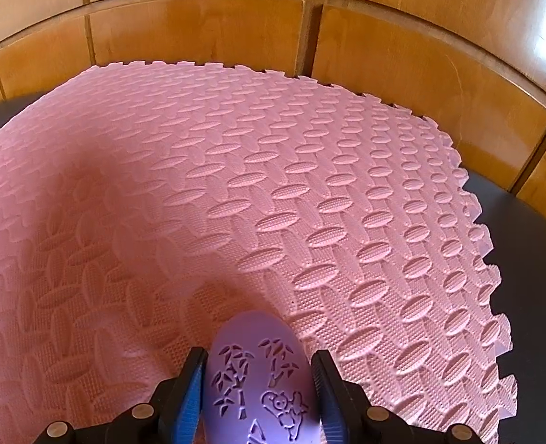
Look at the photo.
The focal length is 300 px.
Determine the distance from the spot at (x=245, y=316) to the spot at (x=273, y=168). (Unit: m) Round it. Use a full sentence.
The distance separating the spot at (x=245, y=316) and the spot at (x=273, y=168) is roughly 0.13 m.

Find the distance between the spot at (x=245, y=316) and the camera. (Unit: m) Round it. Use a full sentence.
From where the picture was taken, the spot at (x=245, y=316) is about 0.11 m away.

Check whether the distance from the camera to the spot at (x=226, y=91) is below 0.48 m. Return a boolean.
true

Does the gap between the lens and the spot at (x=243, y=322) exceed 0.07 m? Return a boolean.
true

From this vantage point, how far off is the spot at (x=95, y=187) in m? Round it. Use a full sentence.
From where the picture was taken, the spot at (x=95, y=187) is about 0.19 m away.

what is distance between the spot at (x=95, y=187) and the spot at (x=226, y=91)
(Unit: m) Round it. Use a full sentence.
Taking depth into account, the spot at (x=95, y=187) and the spot at (x=226, y=91) are 0.19 m apart.

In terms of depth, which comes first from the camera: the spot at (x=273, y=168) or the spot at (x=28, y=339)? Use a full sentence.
Of the spot at (x=28, y=339) and the spot at (x=273, y=168), the one nearer the lens is the spot at (x=28, y=339).

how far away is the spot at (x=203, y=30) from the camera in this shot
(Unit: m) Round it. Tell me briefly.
The spot at (x=203, y=30) sits 0.36 m from the camera.

